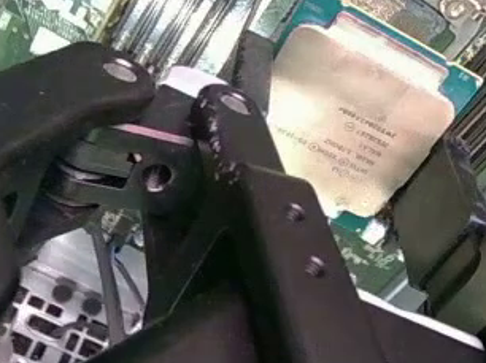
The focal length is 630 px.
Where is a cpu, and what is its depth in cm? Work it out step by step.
Pixel: (378, 130)
Edge pixels: (271, 66), (425, 158)
Size in the image = √((425 - 271)² + (158 - 66)²) = 179 px
True size ≈ 4.3 cm
Depth = focal length × true size / size in the image = 630 × 4.3 / 179 = 15.1 cm
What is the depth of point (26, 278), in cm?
33.2
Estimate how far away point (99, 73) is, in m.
0.100
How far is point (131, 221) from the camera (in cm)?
29.6
